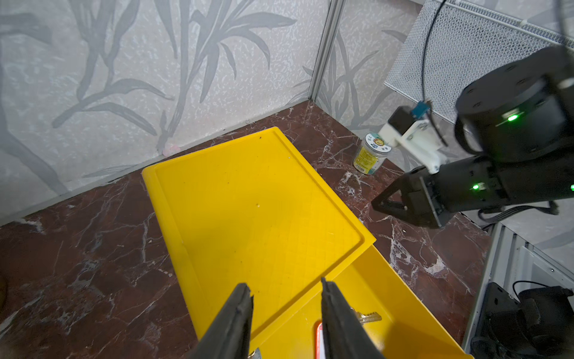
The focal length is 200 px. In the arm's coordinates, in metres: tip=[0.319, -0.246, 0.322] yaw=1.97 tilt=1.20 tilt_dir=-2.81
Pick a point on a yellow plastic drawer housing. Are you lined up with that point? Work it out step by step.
Yellow plastic drawer housing: at (256, 223)
Spot straight below the gripper: (267, 323)
Gap right in the picture: about -0.017 m
Gap up in the picture: about 0.082 m
Picture right, in the arm's axes = (cos(yaw), sin(yaw)) = (cos(1.97), sin(1.97)) = (-0.389, 0.921)
Picture up, in the arm's axes = (-sin(yaw), cos(yaw)) = (-0.921, -0.389)
Move = gap right * picture right + gap up * picture up = -0.017 * (-0.389, 0.921) + 0.082 * (-0.921, -0.389) = (-0.069, -0.048) m
New position = tip + move = (0.319, -0.246) + (-0.069, -0.048) = (0.250, -0.294) m
Distance to move = sqrt((-0.069)^2 + (-0.048)^2) = 0.084 m
Lined up (within 0.02 m)? 0.084 >= 0.02, so no
